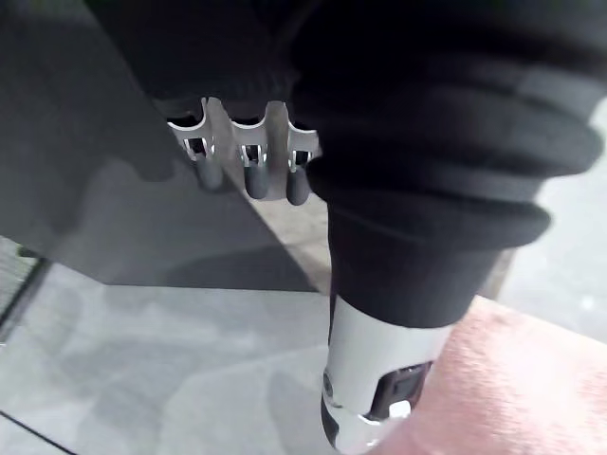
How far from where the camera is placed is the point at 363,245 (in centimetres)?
6.3

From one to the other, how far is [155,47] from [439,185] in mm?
70

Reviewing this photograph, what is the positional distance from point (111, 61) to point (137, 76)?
34 millimetres

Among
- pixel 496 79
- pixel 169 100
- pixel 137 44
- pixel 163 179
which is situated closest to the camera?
pixel 496 79

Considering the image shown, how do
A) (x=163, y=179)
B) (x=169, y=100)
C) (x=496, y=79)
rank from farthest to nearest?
(x=163, y=179), (x=169, y=100), (x=496, y=79)

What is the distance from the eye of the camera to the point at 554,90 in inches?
1.85

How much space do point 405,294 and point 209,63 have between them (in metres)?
0.071

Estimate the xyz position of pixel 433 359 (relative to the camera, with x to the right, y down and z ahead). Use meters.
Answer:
(0.033, 0.034, 0.079)

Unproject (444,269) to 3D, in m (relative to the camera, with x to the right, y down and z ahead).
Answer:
(0.028, 0.007, 0.061)

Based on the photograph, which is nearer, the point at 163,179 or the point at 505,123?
the point at 505,123

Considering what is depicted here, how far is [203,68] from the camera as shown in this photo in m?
0.070

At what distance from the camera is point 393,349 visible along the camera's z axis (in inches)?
2.83

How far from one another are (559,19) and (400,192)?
1.28 inches

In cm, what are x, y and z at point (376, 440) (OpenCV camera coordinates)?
(2.2, 7.0, 9.8)

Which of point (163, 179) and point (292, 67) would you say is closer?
point (292, 67)

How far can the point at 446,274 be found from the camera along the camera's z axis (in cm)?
6.2

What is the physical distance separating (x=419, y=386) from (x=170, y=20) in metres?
0.109

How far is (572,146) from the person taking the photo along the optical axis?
5.3 centimetres

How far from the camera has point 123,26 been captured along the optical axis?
62mm

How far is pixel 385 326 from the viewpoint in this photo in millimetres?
69

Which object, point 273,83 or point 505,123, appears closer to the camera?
point 505,123

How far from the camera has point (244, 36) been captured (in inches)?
2.38
